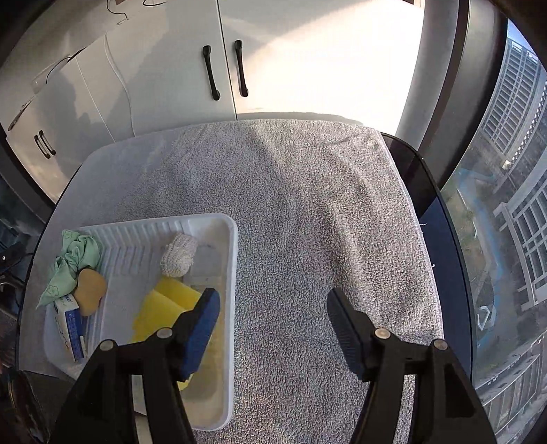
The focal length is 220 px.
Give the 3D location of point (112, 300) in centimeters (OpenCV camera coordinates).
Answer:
(-18.9, 8.7, 18.4)

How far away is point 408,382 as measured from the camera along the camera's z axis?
126 millimetres

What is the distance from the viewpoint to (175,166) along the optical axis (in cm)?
29.9

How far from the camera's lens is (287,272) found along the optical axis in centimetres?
19.9

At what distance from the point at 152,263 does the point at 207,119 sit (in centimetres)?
37.0

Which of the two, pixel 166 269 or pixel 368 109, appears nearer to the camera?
pixel 166 269

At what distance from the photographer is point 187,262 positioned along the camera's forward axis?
0.600 ft

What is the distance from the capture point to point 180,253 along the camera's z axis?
0.184 metres

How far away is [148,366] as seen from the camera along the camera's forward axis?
5.0 cm

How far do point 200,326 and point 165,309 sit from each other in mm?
70

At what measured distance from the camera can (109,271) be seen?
20.5 cm

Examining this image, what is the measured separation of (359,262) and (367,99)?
1.241ft

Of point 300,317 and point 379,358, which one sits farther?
point 300,317

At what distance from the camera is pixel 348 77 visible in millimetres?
344

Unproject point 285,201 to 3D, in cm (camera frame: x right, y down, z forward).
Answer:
(1.4, -2.4, 24.7)

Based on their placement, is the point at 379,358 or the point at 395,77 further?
the point at 395,77

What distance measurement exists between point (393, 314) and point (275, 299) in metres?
0.117

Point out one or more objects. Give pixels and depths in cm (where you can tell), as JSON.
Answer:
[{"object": "small tan sponge", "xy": [91, 286], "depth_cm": 16.4}, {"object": "little blue-and-white tissue pack", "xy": [71, 326]}, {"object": "rolled beige knitted cloth", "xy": [178, 257], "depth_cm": 18.0}]
